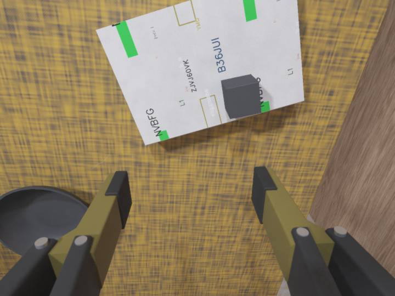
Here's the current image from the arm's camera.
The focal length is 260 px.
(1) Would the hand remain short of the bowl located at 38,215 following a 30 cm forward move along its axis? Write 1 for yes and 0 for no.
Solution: 0
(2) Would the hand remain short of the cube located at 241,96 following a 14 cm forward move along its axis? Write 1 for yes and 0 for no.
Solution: 0
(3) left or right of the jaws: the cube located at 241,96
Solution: right
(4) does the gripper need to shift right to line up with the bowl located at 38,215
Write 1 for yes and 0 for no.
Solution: 0
